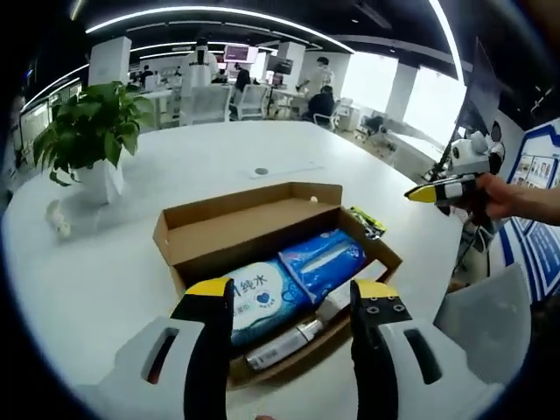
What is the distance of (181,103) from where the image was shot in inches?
63.57

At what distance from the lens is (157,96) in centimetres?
191.0

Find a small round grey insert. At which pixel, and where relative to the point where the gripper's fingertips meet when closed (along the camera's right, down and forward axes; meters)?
(261, 171), offset (-0.078, -0.144, 0.426)

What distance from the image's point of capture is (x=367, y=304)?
7.8cm

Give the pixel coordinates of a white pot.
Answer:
(103, 182)

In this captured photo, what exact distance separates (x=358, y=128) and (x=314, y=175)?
4797 mm

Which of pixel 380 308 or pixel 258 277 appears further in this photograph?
pixel 258 277

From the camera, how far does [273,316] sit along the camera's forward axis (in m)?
0.186

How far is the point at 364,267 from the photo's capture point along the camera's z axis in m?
0.282

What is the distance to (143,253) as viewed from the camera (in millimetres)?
255

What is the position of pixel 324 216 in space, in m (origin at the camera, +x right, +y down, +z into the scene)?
(0.062, 0.023, 0.313)

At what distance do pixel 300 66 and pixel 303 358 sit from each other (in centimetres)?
731.5

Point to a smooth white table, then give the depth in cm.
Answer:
[219,157], 58.6 cm

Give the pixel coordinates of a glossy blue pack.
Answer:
(325, 262)

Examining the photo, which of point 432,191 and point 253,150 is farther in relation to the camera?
point 253,150

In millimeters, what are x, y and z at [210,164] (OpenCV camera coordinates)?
(-244, -122, 541)

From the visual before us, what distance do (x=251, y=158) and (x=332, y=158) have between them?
34.4 centimetres

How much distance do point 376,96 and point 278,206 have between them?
215.46 inches

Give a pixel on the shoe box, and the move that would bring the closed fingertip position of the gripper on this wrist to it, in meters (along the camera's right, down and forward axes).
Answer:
(262, 229), offset (-0.033, -0.013, 0.137)

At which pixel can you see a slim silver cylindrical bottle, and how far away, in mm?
[284, 345], 179 mm

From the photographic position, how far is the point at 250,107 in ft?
8.408

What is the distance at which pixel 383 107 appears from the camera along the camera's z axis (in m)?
4.157

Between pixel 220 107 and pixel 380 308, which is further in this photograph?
pixel 220 107
